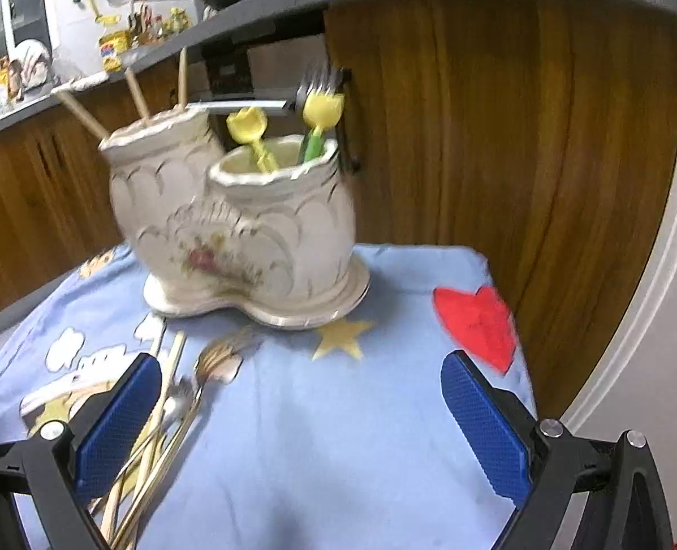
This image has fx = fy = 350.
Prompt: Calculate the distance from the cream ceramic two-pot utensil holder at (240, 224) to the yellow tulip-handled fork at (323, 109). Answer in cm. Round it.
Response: They're about 9 centimetres apart.

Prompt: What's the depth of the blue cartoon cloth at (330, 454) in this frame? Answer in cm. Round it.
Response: That's 17 centimetres.

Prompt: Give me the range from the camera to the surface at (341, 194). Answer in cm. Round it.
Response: It's about 21 centimetres away.

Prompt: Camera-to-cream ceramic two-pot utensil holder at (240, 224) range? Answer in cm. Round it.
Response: It's roughly 19 centimetres from the lens.

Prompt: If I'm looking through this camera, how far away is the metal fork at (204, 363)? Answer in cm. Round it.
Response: Its depth is about 22 centimetres.

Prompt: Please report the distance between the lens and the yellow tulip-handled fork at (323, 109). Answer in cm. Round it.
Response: I'd say 21 centimetres.

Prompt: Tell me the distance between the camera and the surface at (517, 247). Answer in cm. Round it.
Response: I'd estimate 36 centimetres.

